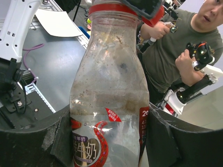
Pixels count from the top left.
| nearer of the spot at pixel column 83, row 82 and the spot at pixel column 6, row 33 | The spot at pixel column 83, row 82 |
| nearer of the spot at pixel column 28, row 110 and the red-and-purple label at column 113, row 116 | The red-and-purple label at column 113, row 116 |
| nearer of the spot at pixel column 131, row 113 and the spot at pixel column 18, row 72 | The spot at pixel column 131, row 113 |
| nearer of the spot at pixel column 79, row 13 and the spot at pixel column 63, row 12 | The spot at pixel column 63, row 12 |
